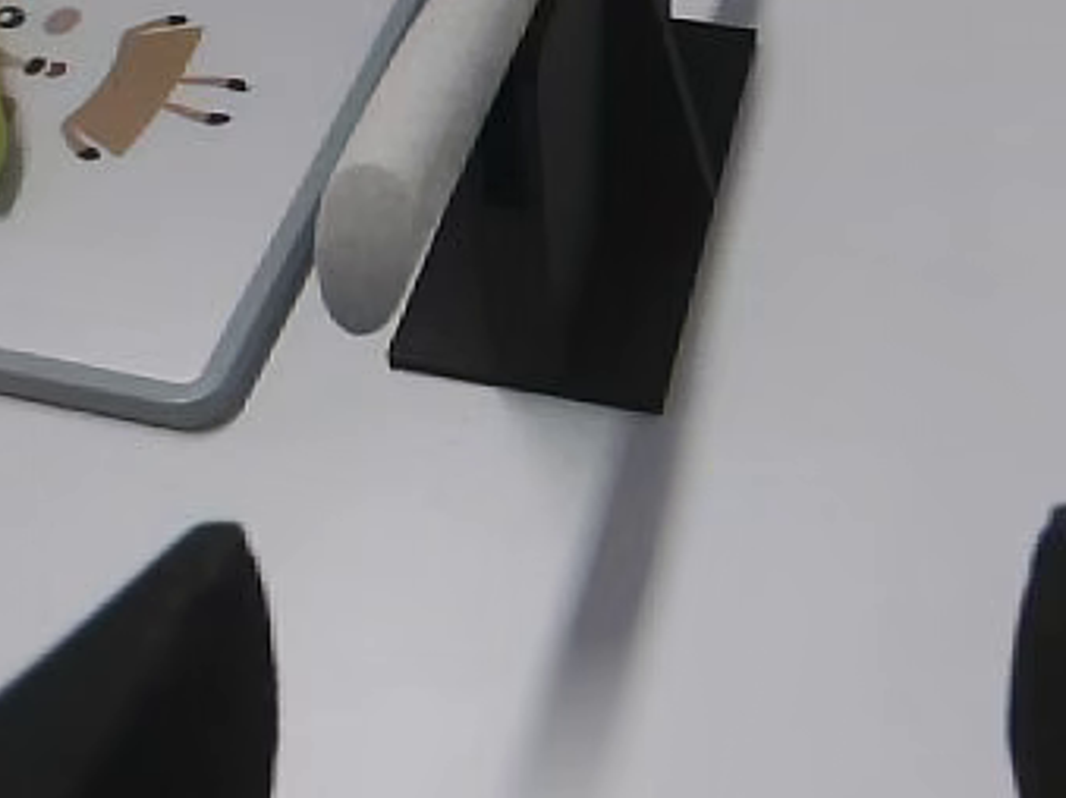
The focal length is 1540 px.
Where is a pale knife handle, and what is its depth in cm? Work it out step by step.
Location: (388, 193)
Endpoints: (395, 60), (489, 104)
Span in pixels = sqrt((489 - 395)**2 + (104 - 60)**2) = 104 px
Real span ~ 2.0 cm
Distance = focal length * real span / span in pixels = 1540 * 2.0 / 104 = 29.6 cm
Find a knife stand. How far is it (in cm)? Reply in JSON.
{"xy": [570, 246], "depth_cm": 39.8}
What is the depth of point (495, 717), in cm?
36.2
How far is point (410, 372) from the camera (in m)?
0.423
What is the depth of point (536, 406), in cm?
41.7
